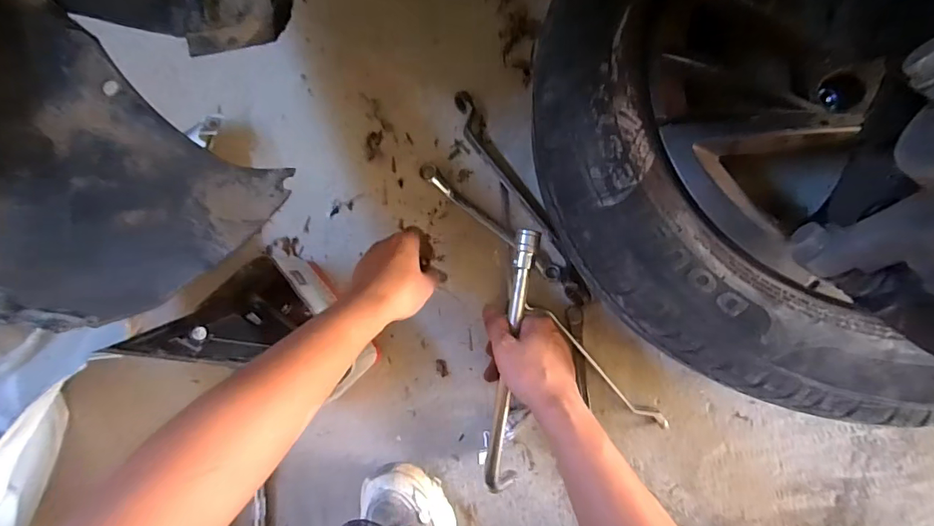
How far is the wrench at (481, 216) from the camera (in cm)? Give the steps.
Edge pixels: (421, 166), (560, 274)
True span parallel to the image plane ≈ 21.5 cm
Span in the image = sqrt((560 - 421)^2 + (274 - 166)^2) = 176 px
Focal length ≈ 470 px
Depth = focal length * true span / span in the image = 470 * 21.5 / 176 = 57.4 cm
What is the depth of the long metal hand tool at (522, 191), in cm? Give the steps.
Edge pixels: (455, 97), (586, 302)
True span parallel to the image plane ≈ 29.6 cm
Span in the image = sqrt((586 - 455)^2 + (302 - 97)^2) = 243 px
Depth = focal length * true span / span in the image = 470 * 29.6 / 243 = 57.3 cm
